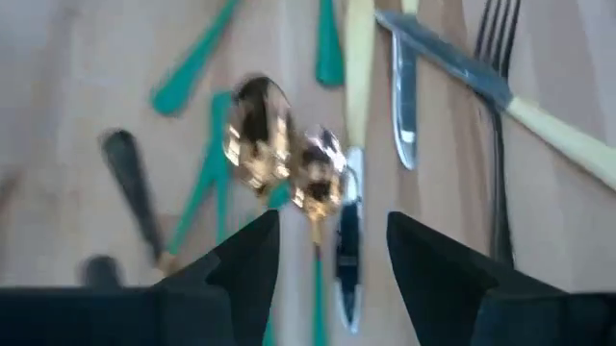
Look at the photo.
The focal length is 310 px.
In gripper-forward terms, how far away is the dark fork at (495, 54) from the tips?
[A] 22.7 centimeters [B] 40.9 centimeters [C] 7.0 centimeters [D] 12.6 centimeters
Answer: [D] 12.6 centimeters
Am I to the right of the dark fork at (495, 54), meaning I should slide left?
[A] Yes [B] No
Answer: [B] No
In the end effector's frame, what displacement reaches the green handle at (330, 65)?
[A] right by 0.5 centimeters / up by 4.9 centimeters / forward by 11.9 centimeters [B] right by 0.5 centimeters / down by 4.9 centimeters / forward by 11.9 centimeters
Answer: [A] right by 0.5 centimeters / up by 4.9 centimeters / forward by 11.9 centimeters
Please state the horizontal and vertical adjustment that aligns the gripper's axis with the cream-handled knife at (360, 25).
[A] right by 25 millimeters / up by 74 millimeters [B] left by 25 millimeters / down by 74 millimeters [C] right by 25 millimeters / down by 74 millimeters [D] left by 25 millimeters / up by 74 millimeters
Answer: [A] right by 25 millimeters / up by 74 millimeters
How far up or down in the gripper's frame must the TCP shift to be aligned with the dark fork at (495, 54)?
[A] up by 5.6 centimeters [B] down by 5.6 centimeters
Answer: [A] up by 5.6 centimeters
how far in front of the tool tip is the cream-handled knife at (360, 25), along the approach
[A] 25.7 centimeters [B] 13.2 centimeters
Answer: [B] 13.2 centimeters
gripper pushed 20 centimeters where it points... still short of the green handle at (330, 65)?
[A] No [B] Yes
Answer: [A] No
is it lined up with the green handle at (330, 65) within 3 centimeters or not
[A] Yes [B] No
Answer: [B] No
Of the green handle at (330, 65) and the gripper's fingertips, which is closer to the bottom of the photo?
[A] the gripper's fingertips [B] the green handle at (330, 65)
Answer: [A] the gripper's fingertips
